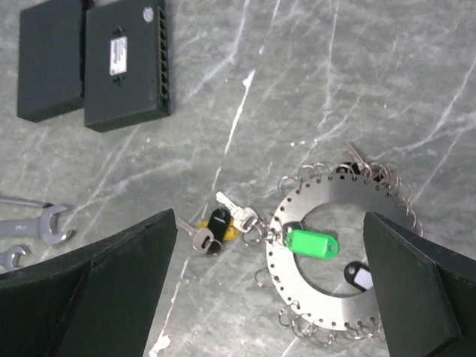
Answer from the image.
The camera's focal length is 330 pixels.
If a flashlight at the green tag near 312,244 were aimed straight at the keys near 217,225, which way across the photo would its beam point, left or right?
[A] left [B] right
A
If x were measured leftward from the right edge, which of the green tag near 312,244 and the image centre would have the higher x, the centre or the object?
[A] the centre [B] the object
A
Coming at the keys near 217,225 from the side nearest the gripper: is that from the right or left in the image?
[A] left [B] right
B
